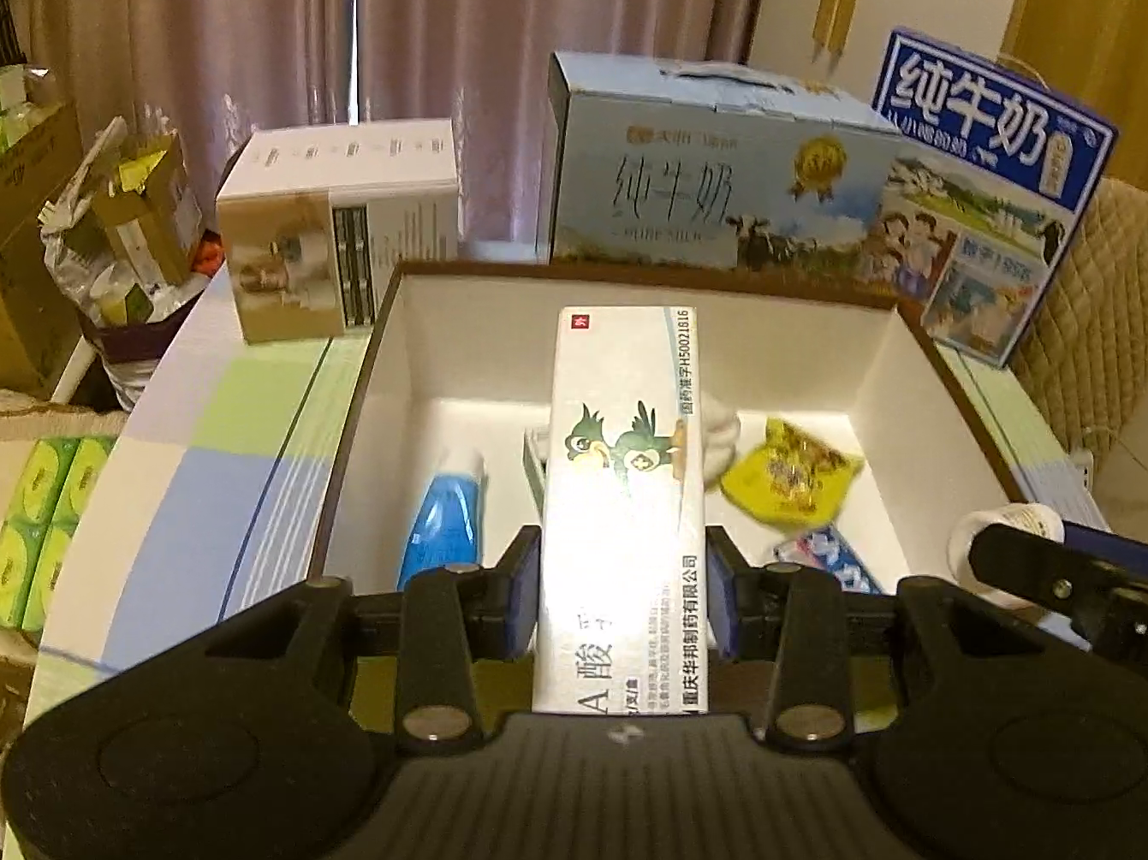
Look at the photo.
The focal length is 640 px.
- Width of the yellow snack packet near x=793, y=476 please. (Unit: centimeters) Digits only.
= 7.7
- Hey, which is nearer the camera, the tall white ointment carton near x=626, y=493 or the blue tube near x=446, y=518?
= tall white ointment carton
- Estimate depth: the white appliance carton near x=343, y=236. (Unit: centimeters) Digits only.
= 41.7
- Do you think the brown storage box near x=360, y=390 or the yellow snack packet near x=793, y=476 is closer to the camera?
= brown storage box
